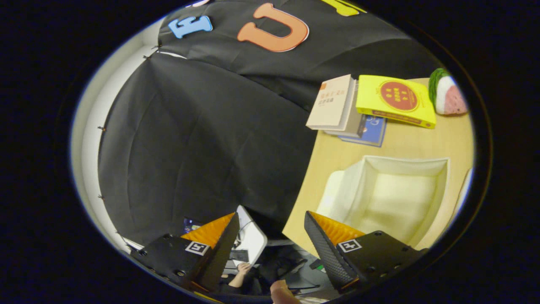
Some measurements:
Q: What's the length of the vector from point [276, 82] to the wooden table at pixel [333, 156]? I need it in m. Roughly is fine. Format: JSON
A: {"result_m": 0.60}
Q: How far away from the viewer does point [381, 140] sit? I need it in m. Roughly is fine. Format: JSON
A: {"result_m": 0.32}
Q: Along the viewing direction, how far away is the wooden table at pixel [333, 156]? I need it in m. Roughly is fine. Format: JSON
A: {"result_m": 0.50}
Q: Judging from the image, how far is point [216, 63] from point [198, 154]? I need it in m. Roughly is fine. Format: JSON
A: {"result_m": 0.69}
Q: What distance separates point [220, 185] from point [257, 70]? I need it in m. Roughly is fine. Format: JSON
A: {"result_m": 0.83}
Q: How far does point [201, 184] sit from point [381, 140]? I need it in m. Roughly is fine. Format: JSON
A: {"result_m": 0.91}
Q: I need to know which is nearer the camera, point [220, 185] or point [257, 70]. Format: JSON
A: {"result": "point [257, 70]"}
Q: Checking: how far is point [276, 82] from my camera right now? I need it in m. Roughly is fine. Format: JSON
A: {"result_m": 0.72}
